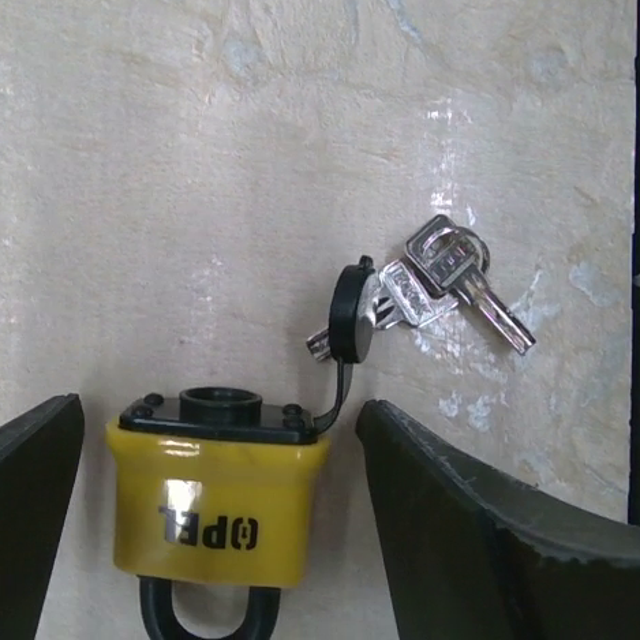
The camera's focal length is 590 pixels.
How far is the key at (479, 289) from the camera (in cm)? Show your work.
Physical size ≈ 3.9 cm
Edges: (426, 236), (534, 344)
Size in pixels = √((534 - 426)² + (344 - 236)²) = 153 px
Distance = focal length × physical size / size in pixels = 590 × 3.9 / 153 = 15.0 cm
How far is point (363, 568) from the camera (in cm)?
15.2
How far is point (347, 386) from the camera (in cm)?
15.0
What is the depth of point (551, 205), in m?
0.153
